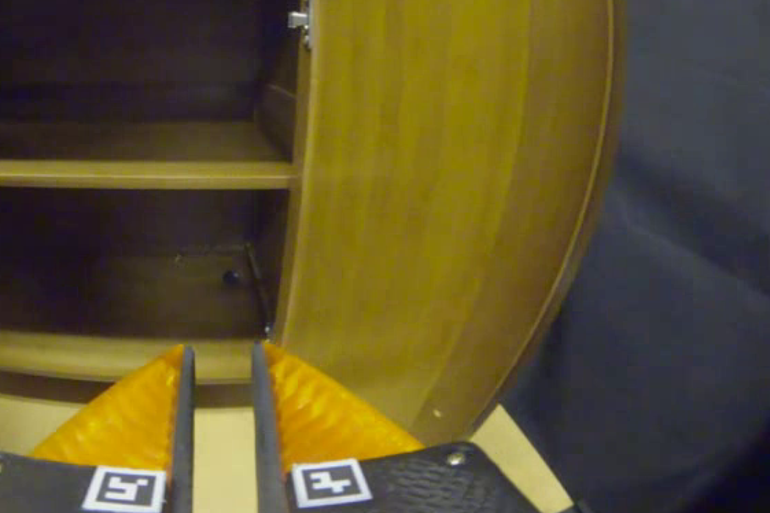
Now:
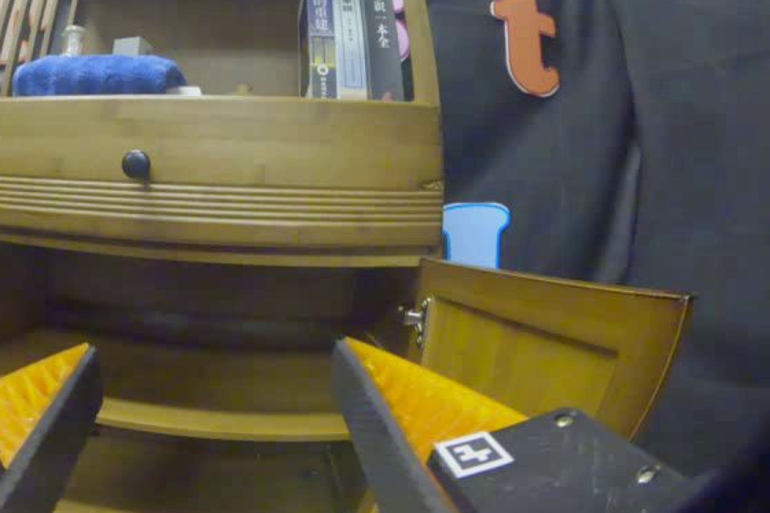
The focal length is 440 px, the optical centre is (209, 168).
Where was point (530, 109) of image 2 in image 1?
out of view
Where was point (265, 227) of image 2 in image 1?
out of view
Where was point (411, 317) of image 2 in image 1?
[297, 18]
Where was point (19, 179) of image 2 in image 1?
out of view
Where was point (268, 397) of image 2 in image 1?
[161, 148]
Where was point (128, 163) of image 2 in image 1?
out of view
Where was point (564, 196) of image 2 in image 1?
out of view
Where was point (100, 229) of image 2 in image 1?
out of view
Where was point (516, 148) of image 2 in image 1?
out of view
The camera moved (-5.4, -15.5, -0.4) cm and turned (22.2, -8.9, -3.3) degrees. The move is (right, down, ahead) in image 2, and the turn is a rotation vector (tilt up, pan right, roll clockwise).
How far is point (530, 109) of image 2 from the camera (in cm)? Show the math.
In image 1: out of view, so can't triangulate
Depth ≈ 77.8 cm
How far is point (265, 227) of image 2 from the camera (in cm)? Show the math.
In image 1: out of view, so can't triangulate
Depth ≈ 37.3 cm
